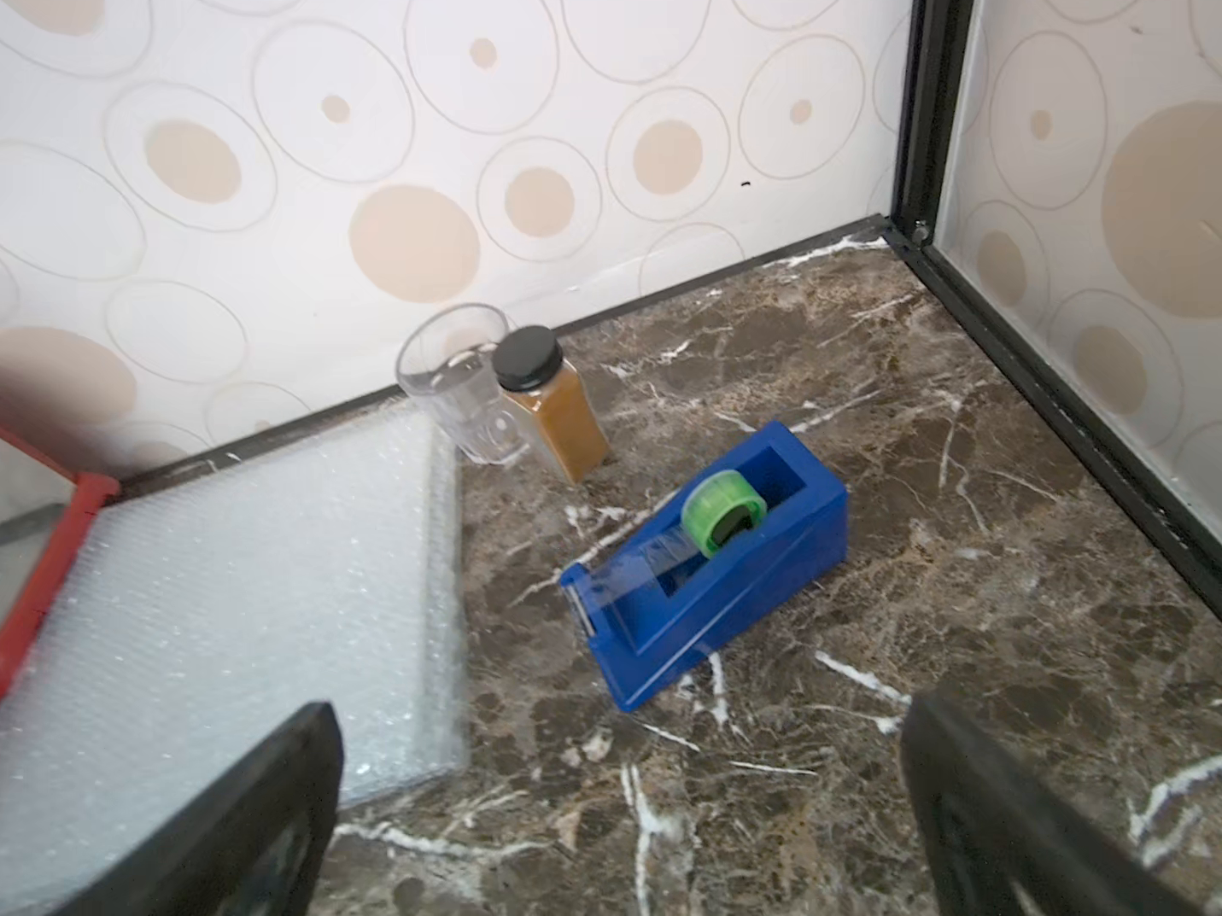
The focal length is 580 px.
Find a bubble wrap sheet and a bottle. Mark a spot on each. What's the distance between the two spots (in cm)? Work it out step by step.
Bubble wrap sheet: pixel (262, 590), depth ≈ 41.9 cm
Bottle: pixel (541, 384), depth ≈ 34.6 cm
Difference in the image plane ≈ 25.5 cm
Depth difference = 41.9 - 34.6 = 7.3 cm
Distance = √(difference in the image plane² + depth difference²) = √(25.5² + 7.3²) = 26.5 cm
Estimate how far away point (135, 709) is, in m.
0.387
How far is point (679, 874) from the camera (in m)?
0.263
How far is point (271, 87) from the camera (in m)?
0.390
